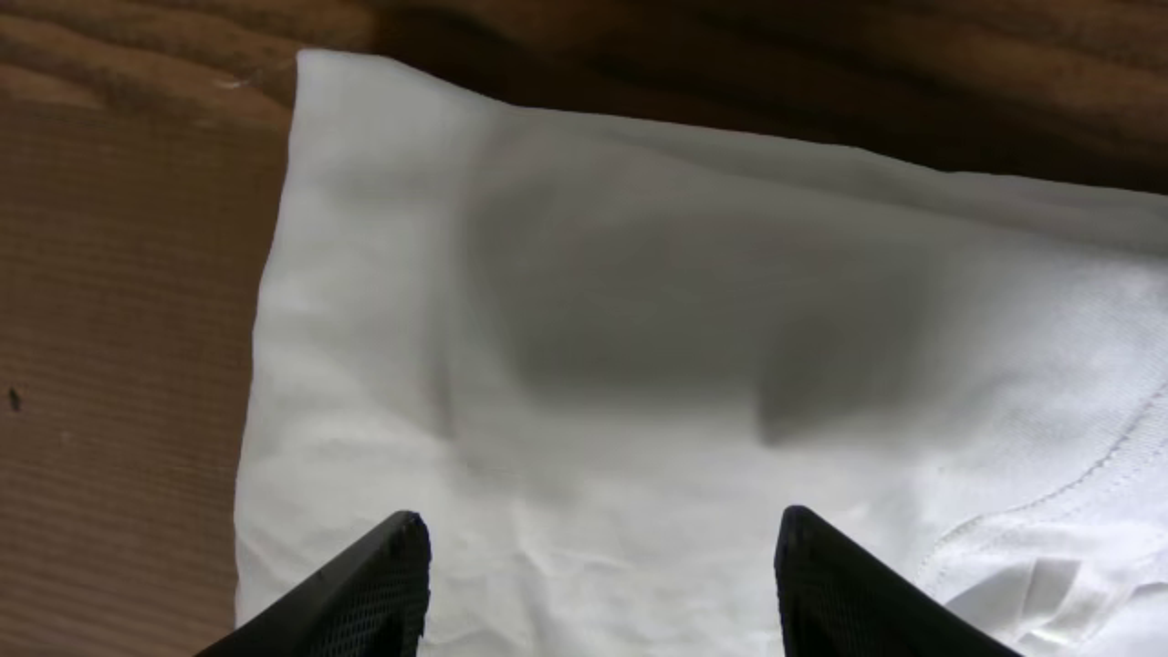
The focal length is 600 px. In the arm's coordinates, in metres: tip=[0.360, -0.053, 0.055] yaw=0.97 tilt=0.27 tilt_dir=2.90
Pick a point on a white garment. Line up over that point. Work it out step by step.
White garment: pixel (630, 331)
Where the gripper would land: (600, 450)
Gap right in the image: about 0.005 m
Gap up in the image: about 0.026 m
Image right, in the arm's axes = (cos(yaw), sin(yaw)) = (cos(0.97), sin(0.97)) = (0.565, 0.825)
Image up, in the arm's axes = (-sin(yaw), cos(yaw)) = (-0.825, 0.565)
Move = gap right * image right + gap up * image up = 0.005 * (0.565, 0.825) + 0.026 * (-0.825, 0.565) = (-0.019, 0.019) m
Goal = tip + move = (0.360, -0.053) + (-0.019, 0.019) = (0.341, -0.034) m
Length of the move = sqrt((-0.019)^2 + 0.019^2) = 0.027 m
Already lined up (within 0.02 m)? 0.027 >= 0.02, so no
